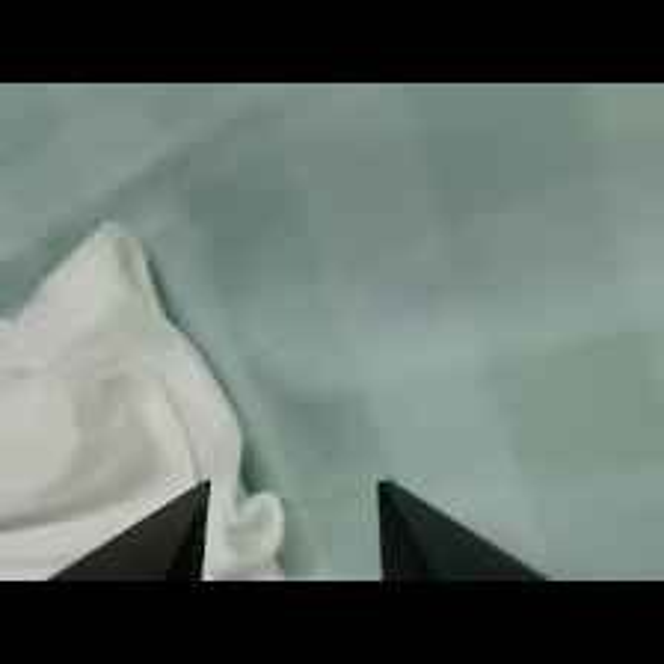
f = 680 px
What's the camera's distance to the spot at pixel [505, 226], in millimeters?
181mm
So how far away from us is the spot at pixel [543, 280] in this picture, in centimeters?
18.1cm
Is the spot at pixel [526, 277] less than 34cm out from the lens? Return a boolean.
true
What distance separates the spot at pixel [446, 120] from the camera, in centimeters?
17.8cm
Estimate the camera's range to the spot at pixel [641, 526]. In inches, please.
7.6in
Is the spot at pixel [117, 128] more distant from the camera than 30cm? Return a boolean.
false
